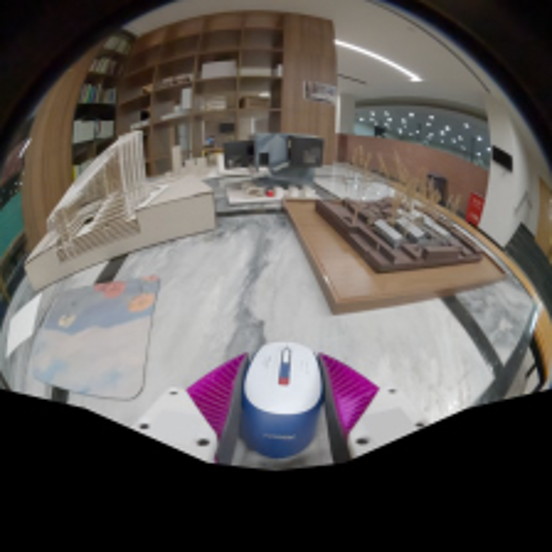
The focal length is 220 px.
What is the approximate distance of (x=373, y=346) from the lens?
214 mm

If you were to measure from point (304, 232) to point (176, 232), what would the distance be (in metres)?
0.260

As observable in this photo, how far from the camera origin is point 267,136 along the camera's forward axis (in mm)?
545

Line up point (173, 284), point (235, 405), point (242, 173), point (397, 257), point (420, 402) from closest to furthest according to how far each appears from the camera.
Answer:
1. point (235, 405)
2. point (420, 402)
3. point (173, 284)
4. point (397, 257)
5. point (242, 173)

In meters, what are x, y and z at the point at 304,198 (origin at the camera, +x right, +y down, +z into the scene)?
(0.080, -0.220, 0.586)

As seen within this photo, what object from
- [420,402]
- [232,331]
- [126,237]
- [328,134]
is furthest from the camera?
[328,134]

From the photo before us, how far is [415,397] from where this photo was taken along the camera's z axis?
6.06 inches

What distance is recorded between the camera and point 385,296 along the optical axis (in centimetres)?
25.5

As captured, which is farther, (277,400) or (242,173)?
(242,173)

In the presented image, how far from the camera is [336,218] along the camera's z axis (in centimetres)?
42.4

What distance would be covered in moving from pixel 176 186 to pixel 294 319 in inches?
18.36

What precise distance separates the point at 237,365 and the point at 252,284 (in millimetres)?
176

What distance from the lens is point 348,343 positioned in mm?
218

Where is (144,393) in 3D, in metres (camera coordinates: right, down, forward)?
(-0.129, 0.115, 0.156)

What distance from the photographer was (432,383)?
0.163m

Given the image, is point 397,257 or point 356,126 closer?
point 397,257

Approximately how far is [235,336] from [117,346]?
5.92 inches

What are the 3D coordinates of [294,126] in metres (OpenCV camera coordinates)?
(0.219, -1.799, 2.153)

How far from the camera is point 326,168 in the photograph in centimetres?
136.2

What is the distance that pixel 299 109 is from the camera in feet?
6.625

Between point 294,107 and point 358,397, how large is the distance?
2.830m

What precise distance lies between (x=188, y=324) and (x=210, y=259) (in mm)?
143
